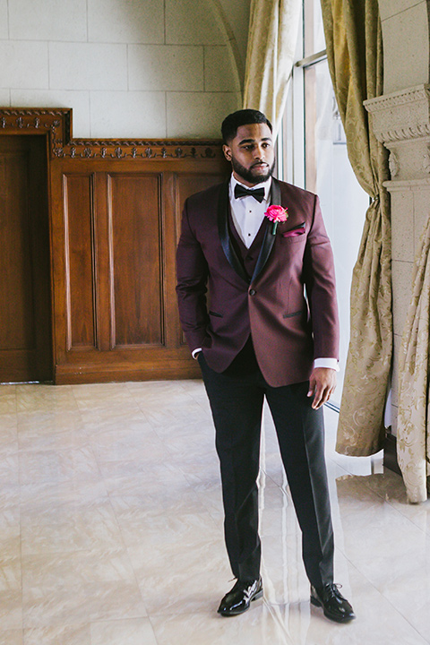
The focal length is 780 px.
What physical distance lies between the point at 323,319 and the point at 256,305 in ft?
0.74

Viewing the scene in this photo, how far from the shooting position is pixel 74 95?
6719 mm

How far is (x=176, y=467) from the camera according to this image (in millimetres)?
4426

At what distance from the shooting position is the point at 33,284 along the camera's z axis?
6.99 metres

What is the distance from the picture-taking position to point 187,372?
7.06 m

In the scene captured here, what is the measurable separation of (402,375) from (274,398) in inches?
57.6

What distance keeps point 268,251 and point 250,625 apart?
1.25 metres

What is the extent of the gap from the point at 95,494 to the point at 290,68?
3756 mm

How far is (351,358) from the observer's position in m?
4.35

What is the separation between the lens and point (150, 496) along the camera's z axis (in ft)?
13.0

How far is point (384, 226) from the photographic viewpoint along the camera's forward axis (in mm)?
4215

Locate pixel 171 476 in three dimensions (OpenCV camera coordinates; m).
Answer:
(-0.24, 0.84, 4.27)

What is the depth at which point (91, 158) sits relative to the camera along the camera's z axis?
22.2 feet

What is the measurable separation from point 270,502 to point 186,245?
165 cm

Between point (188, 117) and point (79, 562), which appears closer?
point (79, 562)

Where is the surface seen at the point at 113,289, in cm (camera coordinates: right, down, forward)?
(-90, -29, 697)

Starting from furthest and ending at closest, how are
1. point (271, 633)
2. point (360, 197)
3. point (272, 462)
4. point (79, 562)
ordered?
point (360, 197) > point (272, 462) > point (79, 562) > point (271, 633)

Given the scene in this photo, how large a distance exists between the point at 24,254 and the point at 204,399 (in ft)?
7.07

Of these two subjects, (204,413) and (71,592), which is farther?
(204,413)

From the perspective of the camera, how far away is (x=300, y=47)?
6.26 metres

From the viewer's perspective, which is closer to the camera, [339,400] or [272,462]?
[272,462]

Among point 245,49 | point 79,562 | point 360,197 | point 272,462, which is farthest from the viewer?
point 245,49

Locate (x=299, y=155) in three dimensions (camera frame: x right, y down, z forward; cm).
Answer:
(69, -136, 640)
